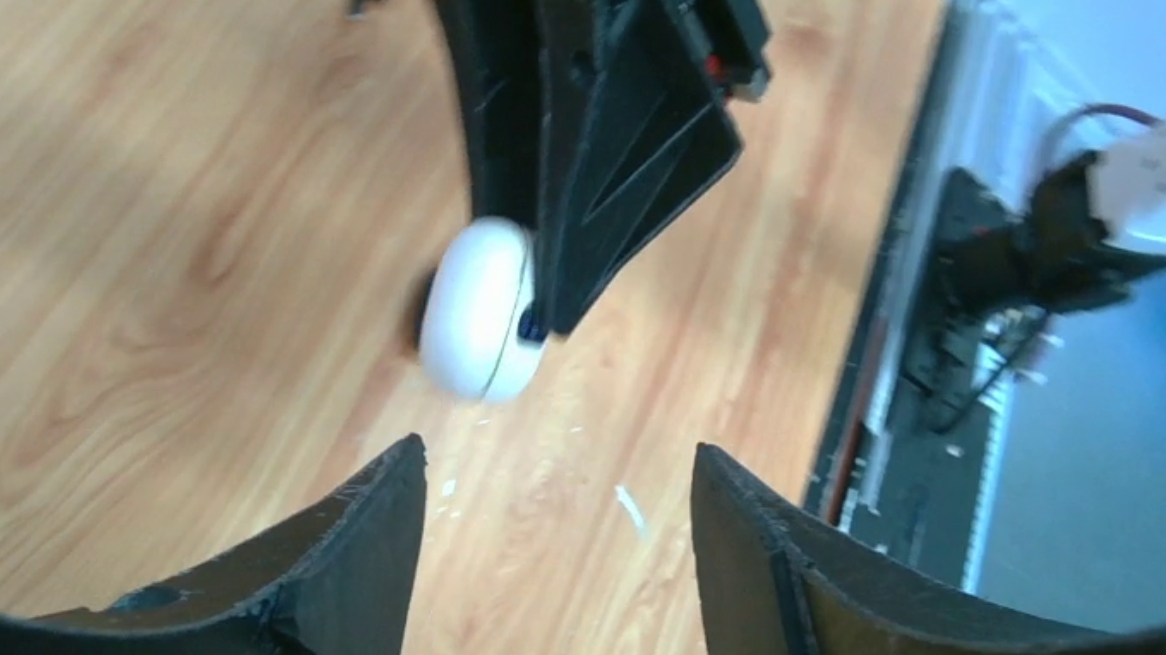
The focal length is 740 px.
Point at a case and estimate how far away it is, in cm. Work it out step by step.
Position in the image: (477, 311)
Edges: (480, 220), (480, 400)
Apparent size = 400 − 220 = 180 px
Real size ≈ 5.2 cm
Distance from the camera = focal length × real size ÷ apparent size = 740 × 5.2 ÷ 180 = 21.4 cm
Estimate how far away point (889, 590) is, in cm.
8.3
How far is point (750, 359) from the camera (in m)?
0.475
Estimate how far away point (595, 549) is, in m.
0.402
